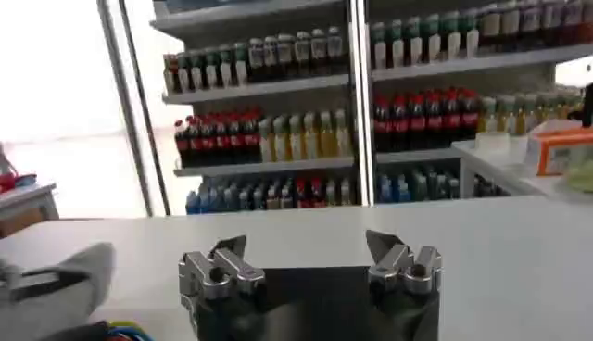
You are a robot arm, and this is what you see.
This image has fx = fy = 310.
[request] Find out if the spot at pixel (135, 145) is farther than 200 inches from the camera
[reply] No.
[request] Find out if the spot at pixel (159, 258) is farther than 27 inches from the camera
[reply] No.
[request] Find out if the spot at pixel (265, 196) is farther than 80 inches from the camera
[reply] No.
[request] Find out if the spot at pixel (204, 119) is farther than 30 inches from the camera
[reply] Yes.
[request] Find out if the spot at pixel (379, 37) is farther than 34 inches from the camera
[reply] Yes.
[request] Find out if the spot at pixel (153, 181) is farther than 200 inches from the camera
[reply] No.
